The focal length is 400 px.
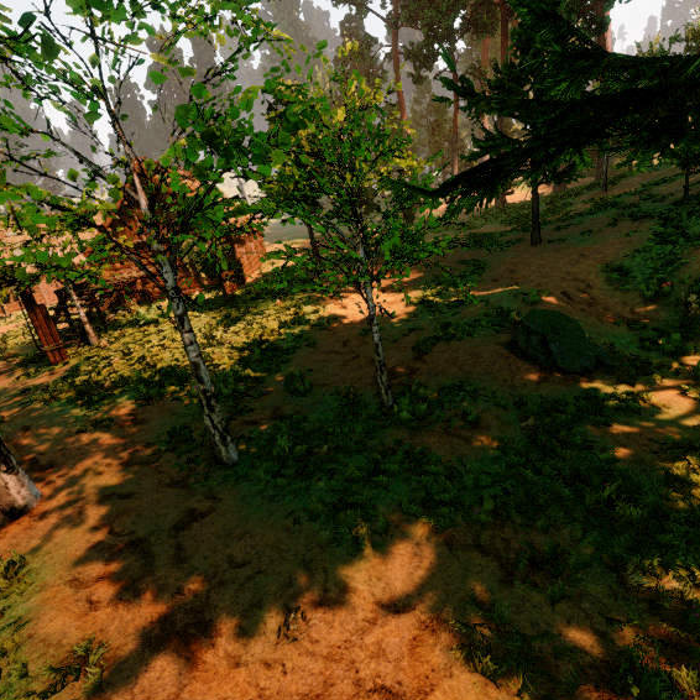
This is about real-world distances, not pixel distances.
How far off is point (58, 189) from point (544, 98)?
9608 cm

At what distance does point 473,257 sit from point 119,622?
55.9 feet

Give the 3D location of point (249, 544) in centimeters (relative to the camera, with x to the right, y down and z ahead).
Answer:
(-135, 262, 527)

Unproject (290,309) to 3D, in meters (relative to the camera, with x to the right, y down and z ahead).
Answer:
(-2.43, -1.60, 16.06)

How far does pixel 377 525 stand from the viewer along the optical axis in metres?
5.14

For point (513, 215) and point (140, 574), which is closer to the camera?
point (140, 574)

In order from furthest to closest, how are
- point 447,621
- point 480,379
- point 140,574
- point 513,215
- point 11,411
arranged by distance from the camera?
point 513,215, point 11,411, point 480,379, point 140,574, point 447,621

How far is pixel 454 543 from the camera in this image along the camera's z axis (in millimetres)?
4862

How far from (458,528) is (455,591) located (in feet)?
2.86

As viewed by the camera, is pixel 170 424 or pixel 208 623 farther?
pixel 170 424

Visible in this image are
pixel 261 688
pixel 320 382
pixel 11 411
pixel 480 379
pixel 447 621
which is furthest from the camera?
pixel 11 411

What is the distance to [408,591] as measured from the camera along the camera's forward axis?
4361mm

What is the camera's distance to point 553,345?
8.51m

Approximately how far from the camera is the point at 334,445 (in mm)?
6970

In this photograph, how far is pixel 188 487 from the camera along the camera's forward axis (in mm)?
6641

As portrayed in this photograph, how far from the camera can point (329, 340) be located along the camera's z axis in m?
13.0

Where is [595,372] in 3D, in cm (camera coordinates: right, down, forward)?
(519, 50, 834)

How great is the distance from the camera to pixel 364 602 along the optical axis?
4312 mm

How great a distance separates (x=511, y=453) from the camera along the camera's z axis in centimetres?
618

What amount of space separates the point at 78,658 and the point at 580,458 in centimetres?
684

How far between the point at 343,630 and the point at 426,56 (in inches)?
1684

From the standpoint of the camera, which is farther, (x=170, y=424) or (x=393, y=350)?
(x=393, y=350)

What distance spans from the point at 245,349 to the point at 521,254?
1137 cm
